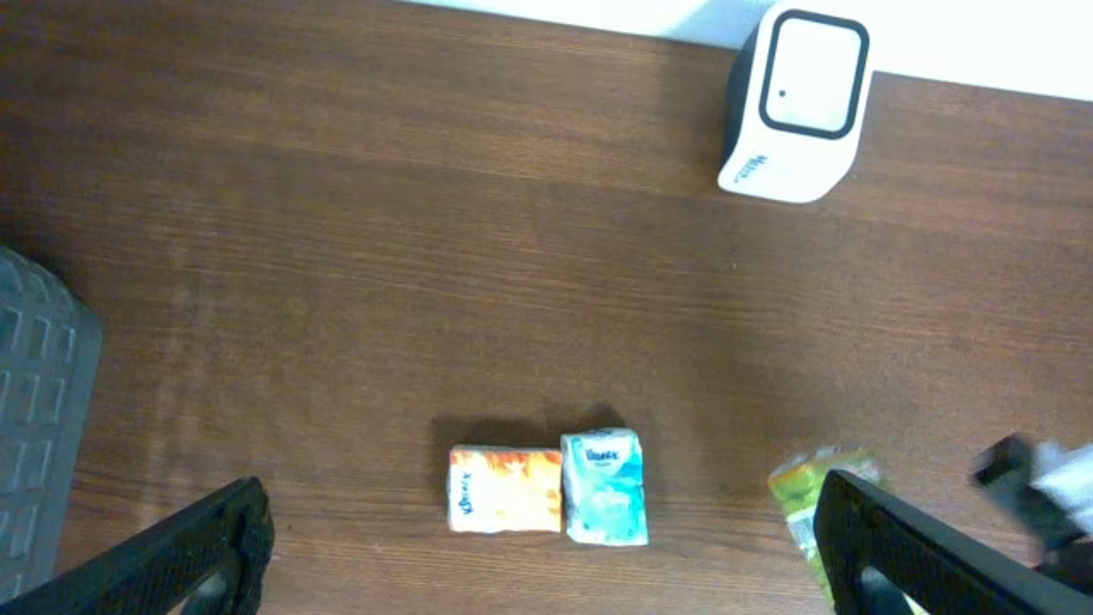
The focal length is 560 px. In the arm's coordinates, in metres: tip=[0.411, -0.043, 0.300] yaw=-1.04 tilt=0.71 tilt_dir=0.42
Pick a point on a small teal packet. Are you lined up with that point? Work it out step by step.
Small teal packet: pixel (602, 453)
Spot straight below the gripper: (505, 464)
Gap right in the image ≈ 0.064 m
Gap up in the image ≈ 0.008 m
Image right, in the arm's axes = (cos(yaw), sin(yaw)) = (cos(-1.04), sin(-1.04)) = (0.506, -0.862)
Image up, in the arm's axes = (-sin(yaw), cos(yaw)) = (0.862, 0.506)
Move = gap right × image right + gap up × image up = 0.064 × (0.506, -0.862) + 0.008 × (0.862, 0.506) = (0.039, -0.051) m
Target = tip + move = (0.411, -0.043) + (0.039, -0.051) = (0.450, -0.094) m
Distance to move = √(0.039² + (-0.051)²) = 0.064 m
Lined up (within 0.02 m)? 0.064 ≥ 0.02, so no
